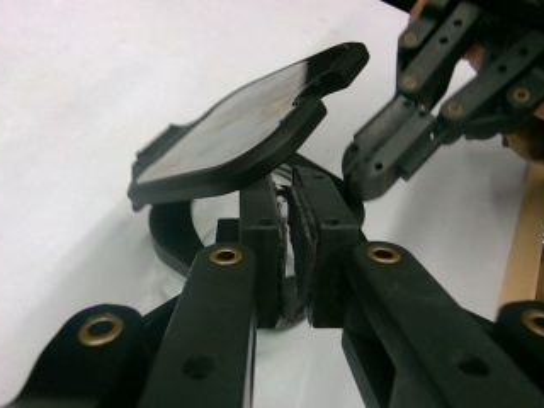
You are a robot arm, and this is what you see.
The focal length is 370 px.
### I'd like to know the distance between the surface at (29, 181) and the surface at (361, 334). Use a full sentence.
The actual distance between the surface at (29, 181) and the surface at (361, 334) is close to 22.7 centimeters.

### How far away from the viewer does the surface at (463, 38) sit? Use a full sentence.
From the lens, the surface at (463, 38) is about 15.3 centimeters away.

### distance from camera to the surface at (386, 262)? Use a full sentence.
Judging by eye, the surface at (386, 262) is 7.3 centimeters from the camera.

### Could you estimate how much farther the surface at (483, 276) is from the camera than the surface at (361, 334)? Use a full sentence.
From the camera, the surface at (483, 276) is more distant than the surface at (361, 334) by 18.0 centimeters.

